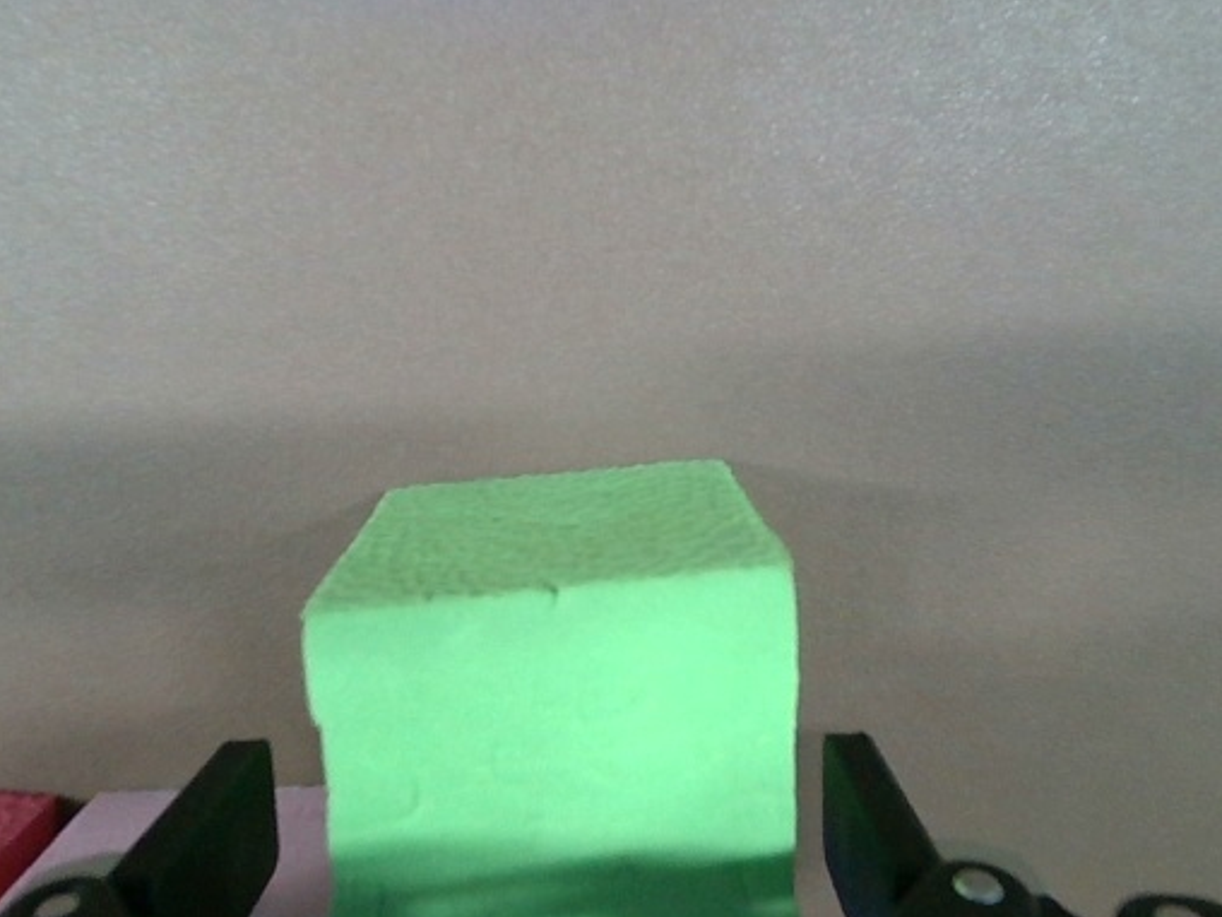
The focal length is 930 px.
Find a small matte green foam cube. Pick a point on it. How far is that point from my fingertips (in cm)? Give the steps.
Where the fingertips would meet: pixel (553, 747), depth ~ 16.4 cm
Small matte green foam cube: pixel (552, 658), depth ~ 10.8 cm
Forward = object depth - fingertip depth = 10.8 - 16.4 = -5.6 cm
Right of the fingertips ~ 0.4 cm
Down from the fingertips ~ -3.1 cm
Distance = sqrt(forward**2 + right**2 + down**2) = sqrt((-5.6)**2 + 0.4**2 + (-3.1)**2) = 6.4 cm
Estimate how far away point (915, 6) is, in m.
0.157
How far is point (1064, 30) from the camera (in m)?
0.159
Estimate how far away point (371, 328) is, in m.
0.163
